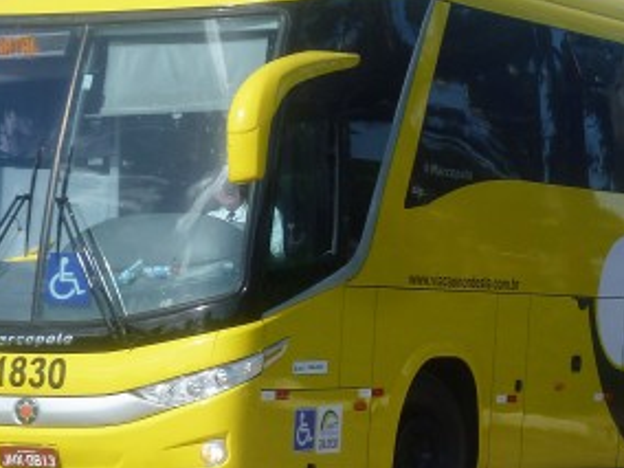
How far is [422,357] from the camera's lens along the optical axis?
16.4 metres

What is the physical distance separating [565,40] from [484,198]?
1.92 m

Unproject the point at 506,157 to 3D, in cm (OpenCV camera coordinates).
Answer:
(138, -55, 1732)

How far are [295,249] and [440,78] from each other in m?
2.04

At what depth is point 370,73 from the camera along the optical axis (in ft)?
51.5

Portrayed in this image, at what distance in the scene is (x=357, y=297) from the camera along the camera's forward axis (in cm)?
1564

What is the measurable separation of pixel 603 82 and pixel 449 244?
9.39 ft

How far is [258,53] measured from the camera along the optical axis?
15.1m

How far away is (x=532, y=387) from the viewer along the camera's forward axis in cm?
1779

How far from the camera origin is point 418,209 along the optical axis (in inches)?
639

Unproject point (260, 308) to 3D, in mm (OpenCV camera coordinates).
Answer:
(-311, 451, 14742)

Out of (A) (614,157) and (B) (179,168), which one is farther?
(A) (614,157)

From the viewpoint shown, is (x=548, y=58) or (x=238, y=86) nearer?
(x=238, y=86)

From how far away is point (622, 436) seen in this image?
62.5ft

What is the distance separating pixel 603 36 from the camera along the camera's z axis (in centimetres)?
1893

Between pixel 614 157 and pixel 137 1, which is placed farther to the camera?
pixel 614 157

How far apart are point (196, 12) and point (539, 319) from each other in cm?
405

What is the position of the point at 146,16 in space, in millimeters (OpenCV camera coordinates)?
(-1044, -1371, 15429)

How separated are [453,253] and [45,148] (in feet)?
9.91

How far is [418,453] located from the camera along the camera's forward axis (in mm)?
16632

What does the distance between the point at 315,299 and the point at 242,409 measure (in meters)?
0.97
